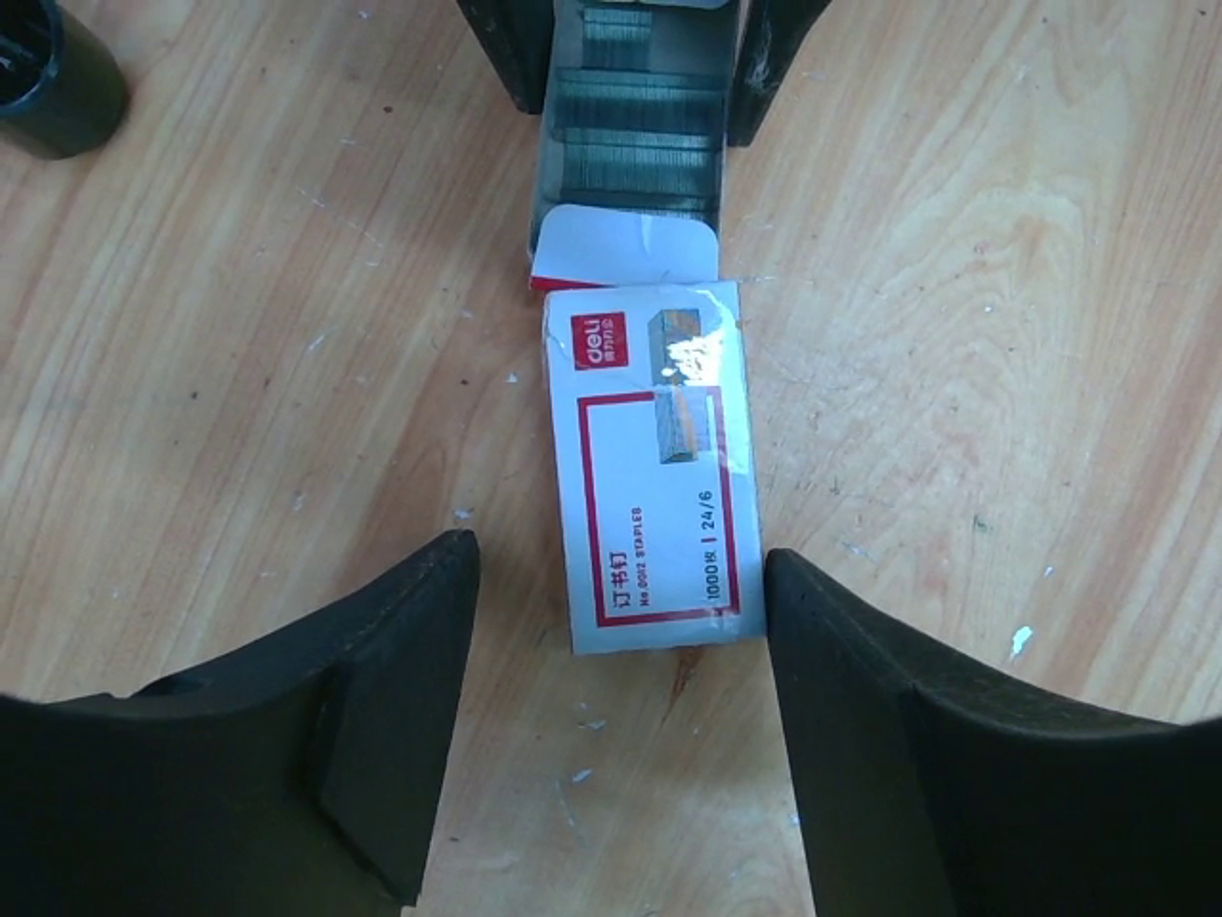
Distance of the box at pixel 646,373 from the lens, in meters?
I'd say 0.139 meters.
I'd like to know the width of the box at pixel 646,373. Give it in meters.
That'd be about 0.036 meters.
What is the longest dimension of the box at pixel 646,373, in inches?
Best guess, 2.6 inches.
